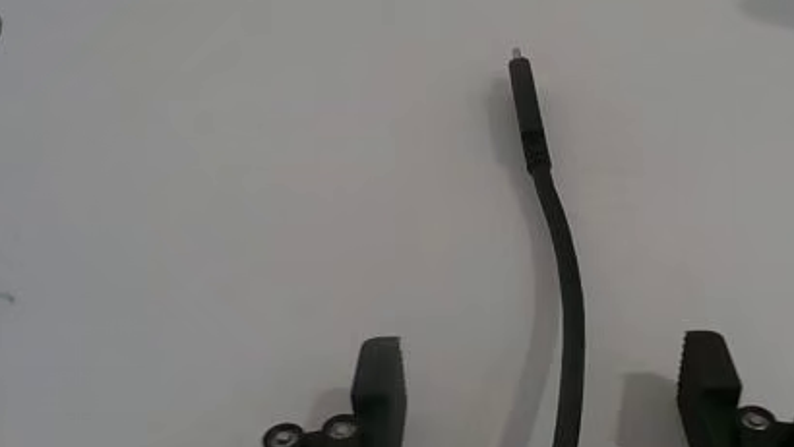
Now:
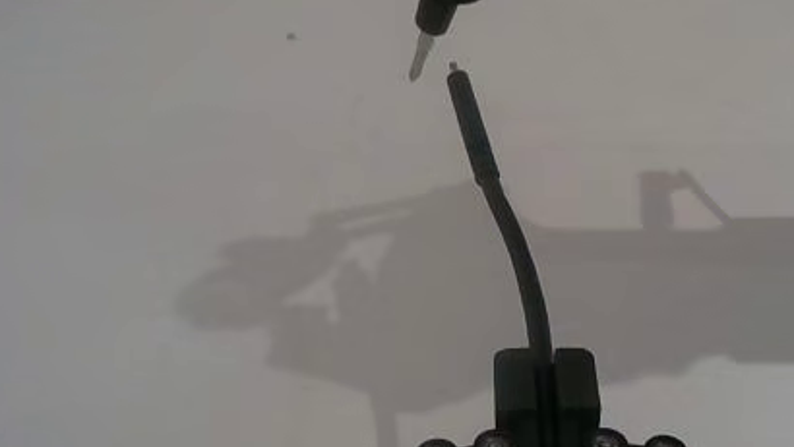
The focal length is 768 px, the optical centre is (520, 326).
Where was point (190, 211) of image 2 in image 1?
[419, 9]
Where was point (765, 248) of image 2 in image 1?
out of view
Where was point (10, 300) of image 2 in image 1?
[211, 83]
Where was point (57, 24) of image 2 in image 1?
out of view
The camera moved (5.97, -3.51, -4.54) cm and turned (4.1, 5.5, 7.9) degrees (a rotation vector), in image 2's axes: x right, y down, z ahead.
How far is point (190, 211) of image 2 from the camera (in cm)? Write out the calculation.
In image 1: (419, 9)
Lens distortion: small
Without the rotation = (419, 9) rotated by (-4.1, -5.5, -7.9) degrees = (308, 88)
Parallax in y = 88 - 211 = -123 px
Pixels from centre = 88 - 326 = -238 px
Depth = (focal length × move down - pixels from centre × move ahead) / parallax = (768 × (-3.51) - (-238) × (-4.54)) / (-123) = (-2695.68 - 1080.52) / (-123) = -3776.2 / (-123) = 30.7 cm
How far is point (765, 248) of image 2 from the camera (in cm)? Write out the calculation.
In image 1: out of view, so can't triangulate
Depth by eye ≈ 26.9 cm
